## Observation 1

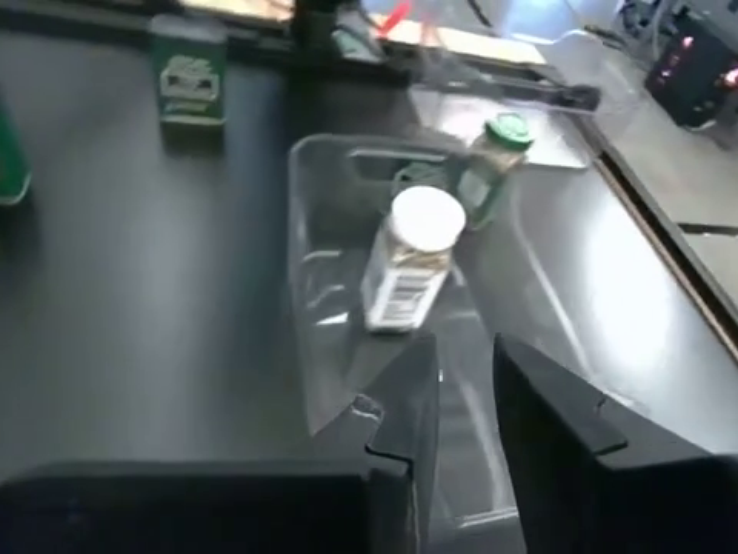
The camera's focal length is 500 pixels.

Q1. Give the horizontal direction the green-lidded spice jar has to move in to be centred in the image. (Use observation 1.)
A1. Right.

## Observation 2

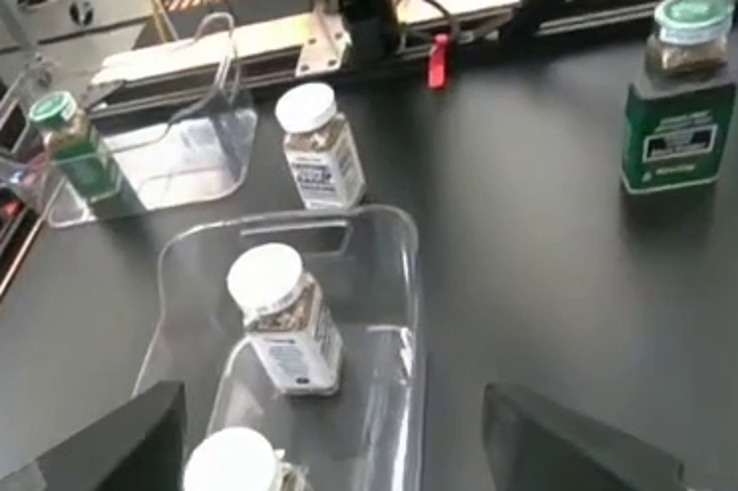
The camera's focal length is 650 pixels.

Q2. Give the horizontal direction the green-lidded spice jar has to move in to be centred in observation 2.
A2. Right.

